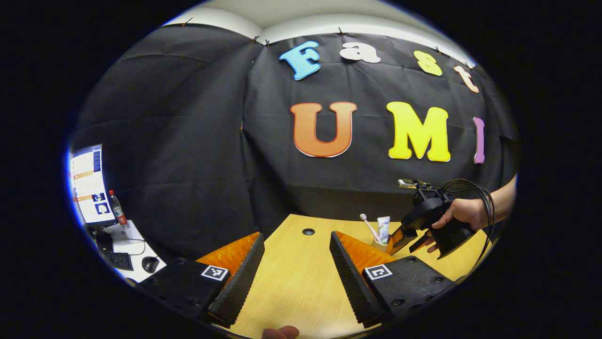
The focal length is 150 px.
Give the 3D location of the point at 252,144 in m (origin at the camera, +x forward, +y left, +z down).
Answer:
(0.734, 0.253, -0.157)

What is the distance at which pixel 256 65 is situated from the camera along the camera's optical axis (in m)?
0.668

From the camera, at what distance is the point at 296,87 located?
2.223 feet

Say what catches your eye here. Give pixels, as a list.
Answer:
- bottle (118, 209)
- mouse (150, 264)
- lit monitor (88, 183)
- keyboard (118, 260)

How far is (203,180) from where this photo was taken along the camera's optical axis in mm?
594

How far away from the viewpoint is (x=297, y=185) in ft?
2.374

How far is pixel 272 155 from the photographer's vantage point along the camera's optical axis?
71.5cm

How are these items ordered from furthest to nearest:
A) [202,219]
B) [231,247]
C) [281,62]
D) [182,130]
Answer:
[281,62]
[202,219]
[182,130]
[231,247]

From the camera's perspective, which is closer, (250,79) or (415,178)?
(415,178)

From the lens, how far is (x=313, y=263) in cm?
40.3

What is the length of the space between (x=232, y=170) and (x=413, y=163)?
886 millimetres

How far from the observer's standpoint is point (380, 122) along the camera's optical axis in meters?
0.573

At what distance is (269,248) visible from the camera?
1.563ft

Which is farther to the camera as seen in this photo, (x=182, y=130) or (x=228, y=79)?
(x=228, y=79)

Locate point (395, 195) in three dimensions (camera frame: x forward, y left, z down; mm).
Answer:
(588, -443, 128)

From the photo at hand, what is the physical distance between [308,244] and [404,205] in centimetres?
49.8

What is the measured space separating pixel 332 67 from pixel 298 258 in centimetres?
100.1

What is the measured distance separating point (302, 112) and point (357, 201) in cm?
55.0
